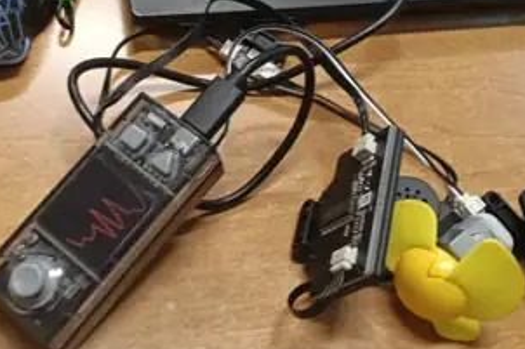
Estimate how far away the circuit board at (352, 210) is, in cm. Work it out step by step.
Edges: (397, 127), (297, 316)
Physical size: about 7.9 cm
Apparent size = sqrt((397 - 297)^2 + (316 - 127)^2) = 214 px
Focal length: about 780 px
Depth = focal length * physical size / apparent size = 780 * 7.9 / 214 = 28.8 cm
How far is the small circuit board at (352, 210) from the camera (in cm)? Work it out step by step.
Edges: (396, 126), (296, 316)
Physical size: about 7.9 cm
Apparent size = sqrt((396 - 296)^2 + (316 - 126)^2) = 215 px
Depth = focal length * physical size / apparent size = 780 * 7.9 / 215 = 28.7 cm
